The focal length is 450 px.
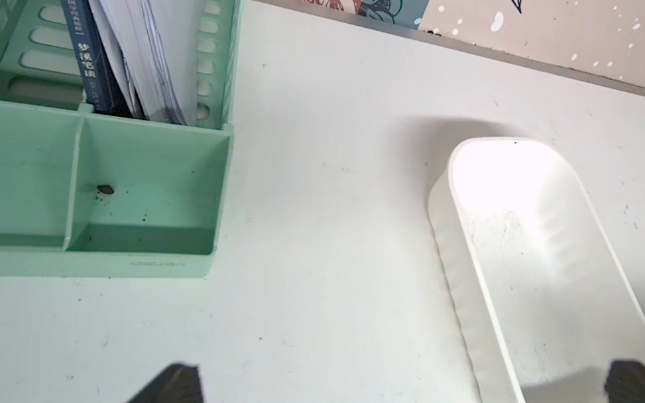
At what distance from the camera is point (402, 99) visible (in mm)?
492

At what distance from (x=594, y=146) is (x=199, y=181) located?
0.508 meters

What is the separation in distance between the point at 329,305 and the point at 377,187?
0.115 metres

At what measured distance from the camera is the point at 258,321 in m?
0.361

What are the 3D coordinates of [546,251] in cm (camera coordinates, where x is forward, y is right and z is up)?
(45.1, 23.7, -5.1)

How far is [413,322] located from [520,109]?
0.315 m

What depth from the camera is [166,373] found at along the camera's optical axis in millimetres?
101

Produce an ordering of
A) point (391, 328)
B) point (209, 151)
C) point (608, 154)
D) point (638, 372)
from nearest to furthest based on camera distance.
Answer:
point (638, 372), point (209, 151), point (391, 328), point (608, 154)

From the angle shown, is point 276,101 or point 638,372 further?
point 276,101

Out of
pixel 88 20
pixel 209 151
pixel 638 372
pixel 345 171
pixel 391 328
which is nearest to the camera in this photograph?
pixel 638 372

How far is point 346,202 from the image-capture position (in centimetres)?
41.9

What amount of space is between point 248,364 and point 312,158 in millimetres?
168

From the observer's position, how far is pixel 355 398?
14.03 inches

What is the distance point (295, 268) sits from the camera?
38.3 centimetres

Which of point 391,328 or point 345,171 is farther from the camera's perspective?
point 345,171

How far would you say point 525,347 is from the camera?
40.7 cm

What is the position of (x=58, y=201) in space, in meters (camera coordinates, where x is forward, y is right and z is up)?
(0.329, -0.166, 0.004)

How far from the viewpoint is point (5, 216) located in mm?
320

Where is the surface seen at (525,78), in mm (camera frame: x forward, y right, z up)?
(575, 286, 160)

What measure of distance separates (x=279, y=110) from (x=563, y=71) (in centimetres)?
46.7

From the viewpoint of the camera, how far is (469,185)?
1.457 feet

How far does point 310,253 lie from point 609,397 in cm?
30.7

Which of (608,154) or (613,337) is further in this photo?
(608,154)
